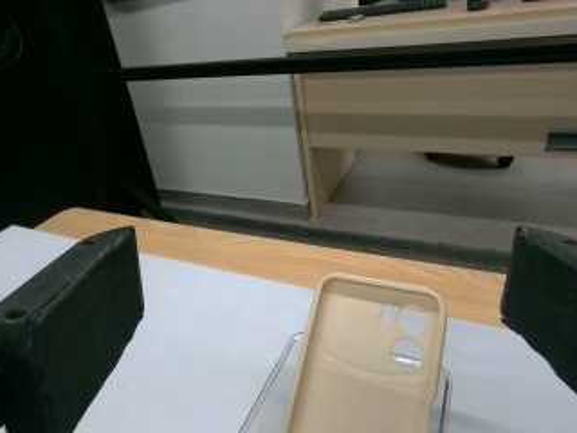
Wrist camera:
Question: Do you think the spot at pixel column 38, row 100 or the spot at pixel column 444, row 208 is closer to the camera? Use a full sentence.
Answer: Between the spot at pixel column 38, row 100 and the spot at pixel column 444, row 208, the one closer to the camera is the spot at pixel column 38, row 100.

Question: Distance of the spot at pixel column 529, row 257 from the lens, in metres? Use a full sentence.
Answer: As far as I can tell, the spot at pixel column 529, row 257 is 0.08 meters from the camera.

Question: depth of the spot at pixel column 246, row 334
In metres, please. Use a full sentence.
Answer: The distance between the camera and the spot at pixel column 246, row 334 comes out to 0.36 meters.

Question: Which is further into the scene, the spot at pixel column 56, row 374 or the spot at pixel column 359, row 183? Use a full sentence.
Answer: When the spot at pixel column 56, row 374 and the spot at pixel column 359, row 183 are compared by camera distance, the farther is the spot at pixel column 359, row 183.

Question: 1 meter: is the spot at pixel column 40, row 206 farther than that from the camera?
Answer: Yes

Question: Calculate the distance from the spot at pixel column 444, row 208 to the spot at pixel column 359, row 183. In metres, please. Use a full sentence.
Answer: Between the spot at pixel column 444, row 208 and the spot at pixel column 359, row 183, the distance is 0.43 meters.

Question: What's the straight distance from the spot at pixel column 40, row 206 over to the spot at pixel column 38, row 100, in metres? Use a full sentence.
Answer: The 3D distance between the spot at pixel column 40, row 206 and the spot at pixel column 38, row 100 comes to 0.38 meters.

